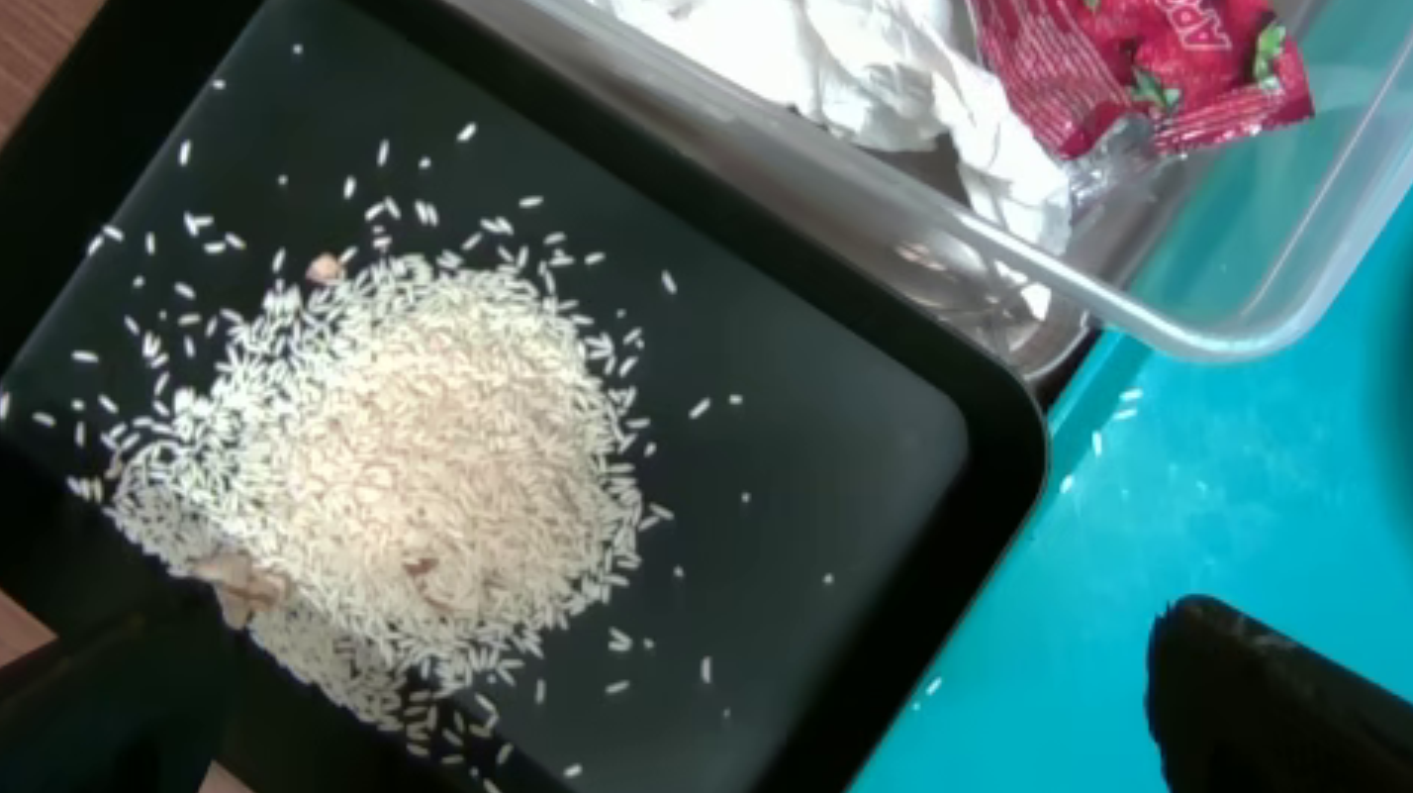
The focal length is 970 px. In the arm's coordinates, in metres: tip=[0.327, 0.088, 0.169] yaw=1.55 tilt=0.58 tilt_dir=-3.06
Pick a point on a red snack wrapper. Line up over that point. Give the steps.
Red snack wrapper: at (1129, 28)
Where the gripper would land: (734, 493)
Error right in the image ~ 0.088 m
Error up in the image ~ 0.106 m
Image right, in the arm's axes = (cos(yaw), sin(yaw)) = (cos(1.55), sin(1.55)) = (0.021, 1.000)
Image up, in the arm's axes = (-sin(yaw), cos(yaw)) = (-1.000, 0.021)
Move = error right * image right + error up * image up = 0.088 * (0.021, 1.000) + 0.106 * (-1.000, 0.021) = (-0.104, 0.090) m
New position = tip + move = (0.327, 0.088) + (-0.104, 0.090) = (0.223, 0.178) m
Distance to move = sqrt((-0.104)**2 + 0.090**2) = 0.138 m
Lined up before moving (within 0.02 m)? 0.138 >= 0.02, so no
